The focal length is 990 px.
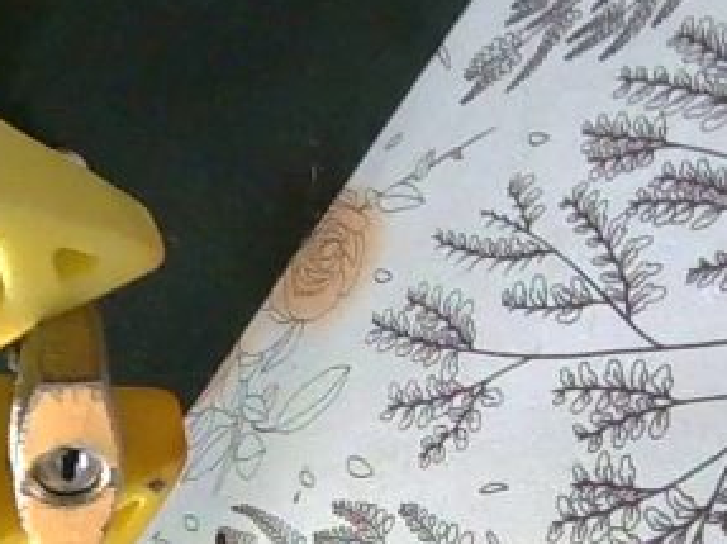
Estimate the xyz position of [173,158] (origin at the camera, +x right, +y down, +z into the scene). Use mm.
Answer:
(-36, -21, 184)

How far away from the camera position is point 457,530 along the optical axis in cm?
15.6

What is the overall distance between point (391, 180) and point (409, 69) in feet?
0.076

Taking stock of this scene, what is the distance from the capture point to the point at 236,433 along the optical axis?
0.203 m

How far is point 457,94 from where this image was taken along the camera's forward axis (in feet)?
0.639

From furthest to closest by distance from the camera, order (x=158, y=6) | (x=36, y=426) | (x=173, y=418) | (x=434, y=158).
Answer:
1. (x=434, y=158)
2. (x=158, y=6)
3. (x=173, y=418)
4. (x=36, y=426)

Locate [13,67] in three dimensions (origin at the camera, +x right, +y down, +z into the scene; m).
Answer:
(-0.059, -0.035, 0.161)

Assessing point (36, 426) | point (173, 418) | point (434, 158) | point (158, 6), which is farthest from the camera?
point (434, 158)

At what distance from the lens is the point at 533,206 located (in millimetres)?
171

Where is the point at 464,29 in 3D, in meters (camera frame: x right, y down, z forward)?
(0.019, -0.048, 0.201)

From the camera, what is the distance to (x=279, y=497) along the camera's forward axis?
7.37 inches

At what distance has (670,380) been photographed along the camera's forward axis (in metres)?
0.142

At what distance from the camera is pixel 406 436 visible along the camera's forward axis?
17.1 centimetres

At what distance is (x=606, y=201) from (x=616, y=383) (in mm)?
30

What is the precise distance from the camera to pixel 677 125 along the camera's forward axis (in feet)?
0.515

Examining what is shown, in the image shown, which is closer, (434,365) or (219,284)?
(434,365)

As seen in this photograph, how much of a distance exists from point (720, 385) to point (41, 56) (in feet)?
0.381

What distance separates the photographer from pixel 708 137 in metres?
0.153

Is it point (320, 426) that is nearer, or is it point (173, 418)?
point (173, 418)

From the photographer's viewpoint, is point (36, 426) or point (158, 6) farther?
point (158, 6)

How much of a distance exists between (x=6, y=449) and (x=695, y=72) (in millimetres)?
116

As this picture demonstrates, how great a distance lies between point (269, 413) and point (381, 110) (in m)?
0.065

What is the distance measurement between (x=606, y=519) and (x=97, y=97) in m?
0.107
